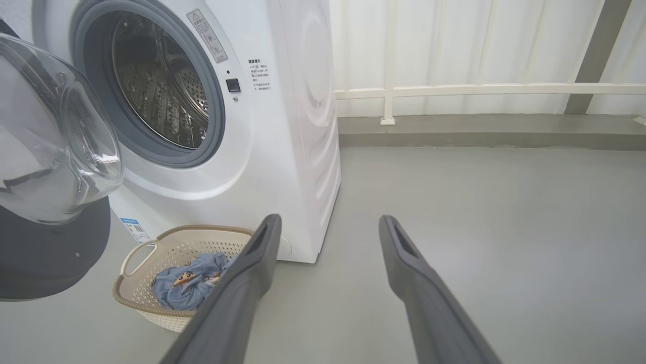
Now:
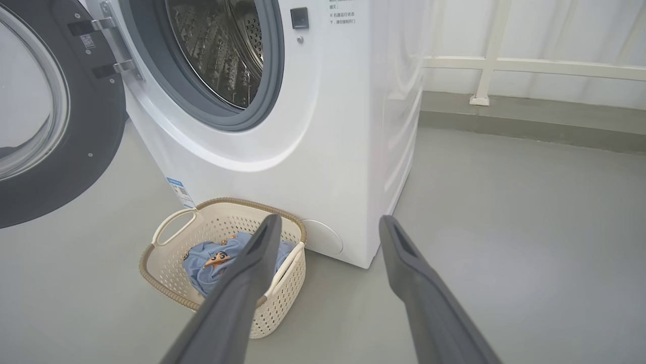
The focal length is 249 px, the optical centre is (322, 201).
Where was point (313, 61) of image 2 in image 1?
[246, 112]
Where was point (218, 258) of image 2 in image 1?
[184, 277]
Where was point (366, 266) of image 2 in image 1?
[313, 261]
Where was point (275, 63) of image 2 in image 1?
[218, 114]
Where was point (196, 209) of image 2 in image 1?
[157, 240]
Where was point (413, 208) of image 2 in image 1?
[346, 212]
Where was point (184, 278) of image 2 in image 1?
[155, 300]
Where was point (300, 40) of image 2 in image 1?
[235, 99]
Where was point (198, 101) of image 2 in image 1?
[150, 146]
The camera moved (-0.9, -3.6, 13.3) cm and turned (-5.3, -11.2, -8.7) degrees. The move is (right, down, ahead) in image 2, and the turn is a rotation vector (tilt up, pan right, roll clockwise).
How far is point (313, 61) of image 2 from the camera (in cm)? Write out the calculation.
In image 1: (246, 112)
Lens distortion: small
With the camera's turn undone = (246, 112) rotated by (5.3, 11.2, 8.7) degrees = (311, 82)
Parallax in y = 82 − 61 = 21 px
Pixels from centre = 82 − 201 = -119 px
Depth = (focal length × move down − pixels from centre × move ahead) ÷ parallax = (249 × (-3.6) − (-119) × 13.3) ÷ 21 = (-896.4 − (-1582.7)) ÷ 21 = 686.3 ÷ 21 = 32.7 cm
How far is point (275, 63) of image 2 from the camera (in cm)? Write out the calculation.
In image 1: (218, 114)
Lens distortion: small
With the camera's turn undone = (218, 114) rotated by (5.3, 11.2, 8.7) degrees = (284, 82)
Parallax in y = 82 − 63 = 19 px
Pixels from centre = 82 − 201 = -119 px
Depth = (focal length × move down − pixels from centre × move ahead) ÷ parallax = (249 × (-3.6) − (-119) × 13.3) ÷ 19 = (-896.4 − (-1582.7)) ÷ 19 = 686.3 ÷ 19 = 36.1 cm
